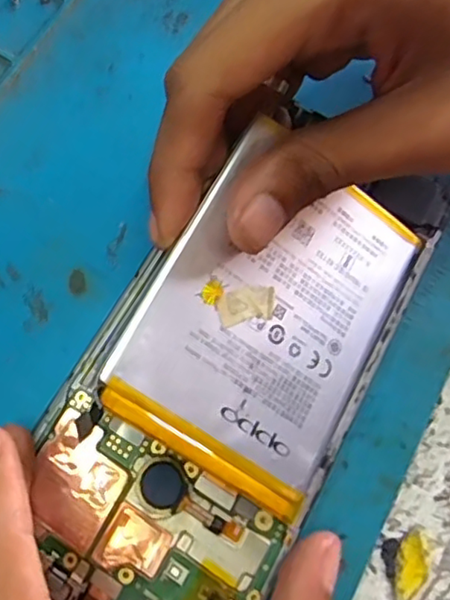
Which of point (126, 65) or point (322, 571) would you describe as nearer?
point (322, 571)

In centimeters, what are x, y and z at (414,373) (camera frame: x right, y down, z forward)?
(5.4, 2.0, 18.2)

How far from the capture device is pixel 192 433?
148mm

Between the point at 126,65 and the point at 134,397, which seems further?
the point at 126,65

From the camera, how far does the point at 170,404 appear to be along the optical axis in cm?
14.5

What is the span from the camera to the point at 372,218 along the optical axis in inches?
6.75

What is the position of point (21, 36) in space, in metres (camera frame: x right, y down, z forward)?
(-0.071, -0.092, 0.189)

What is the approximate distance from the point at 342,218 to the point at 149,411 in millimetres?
74

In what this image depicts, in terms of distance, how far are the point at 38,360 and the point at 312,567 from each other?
8.9 centimetres

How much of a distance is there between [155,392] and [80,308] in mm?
46

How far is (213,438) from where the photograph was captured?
150 mm

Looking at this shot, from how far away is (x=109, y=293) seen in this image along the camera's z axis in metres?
0.18

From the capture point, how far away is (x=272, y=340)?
0.517 feet

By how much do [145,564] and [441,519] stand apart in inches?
3.15

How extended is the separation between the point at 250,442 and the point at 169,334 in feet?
0.11

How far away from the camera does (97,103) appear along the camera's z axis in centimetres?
18.8

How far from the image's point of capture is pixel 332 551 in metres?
0.16

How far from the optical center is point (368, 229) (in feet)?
0.56

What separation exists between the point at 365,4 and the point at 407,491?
0.13m

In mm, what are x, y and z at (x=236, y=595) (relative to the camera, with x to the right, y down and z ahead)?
(2, 70, 157)
